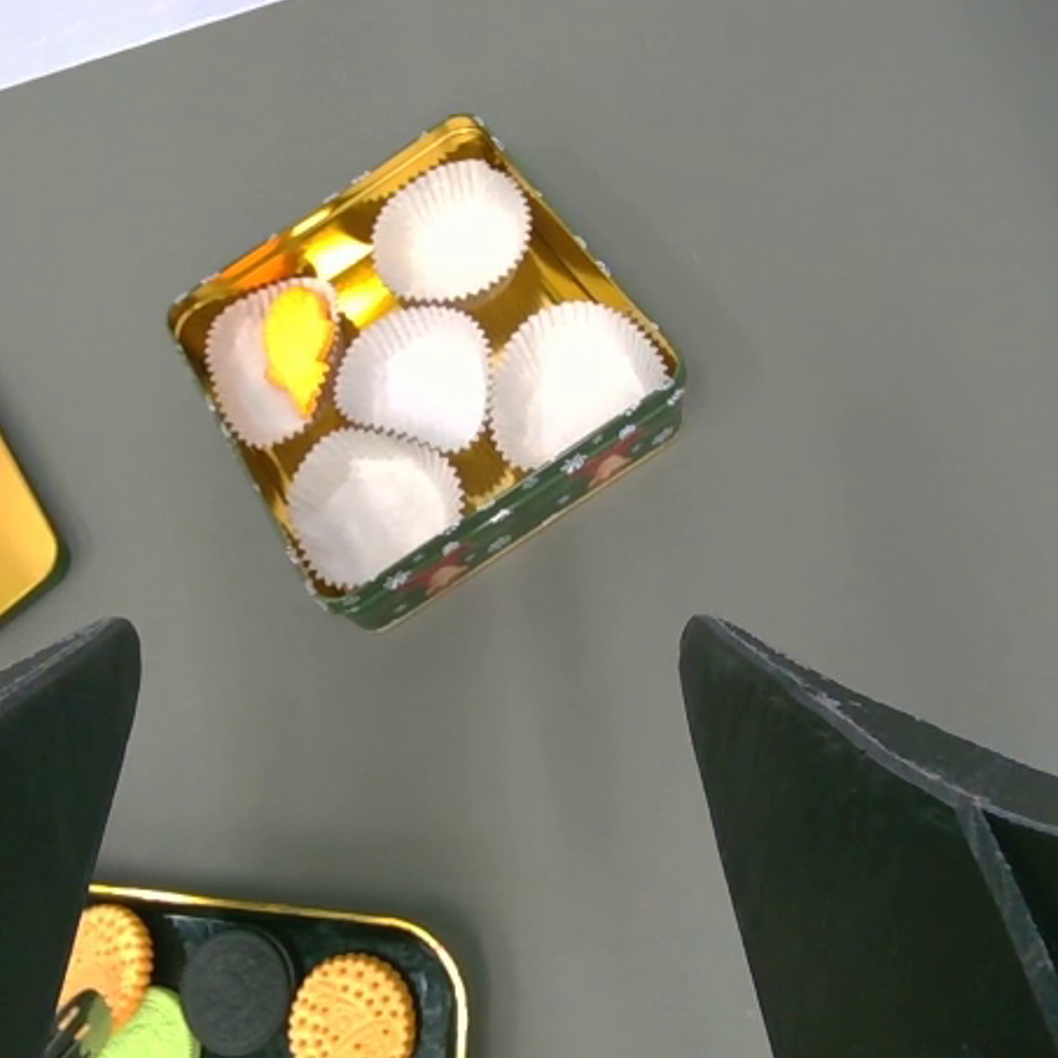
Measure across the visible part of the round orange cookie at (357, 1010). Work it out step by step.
Real span: about 4.5 cm
Endpoints: (293, 1010), (412, 1010)
Apparent span = 412 - 293 = 119 px
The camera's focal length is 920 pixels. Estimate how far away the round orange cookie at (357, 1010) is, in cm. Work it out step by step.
Distance = focal length * real span / apparent span = 920 * 4.5 / 119 = 34.8 cm
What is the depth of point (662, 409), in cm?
34.8
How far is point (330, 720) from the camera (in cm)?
38.3
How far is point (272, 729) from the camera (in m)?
0.388
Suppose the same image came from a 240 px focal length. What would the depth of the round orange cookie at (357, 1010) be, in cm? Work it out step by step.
Distance = focal length * real span / apparent span = 240 * 4.5 / 119 = 9.1 cm
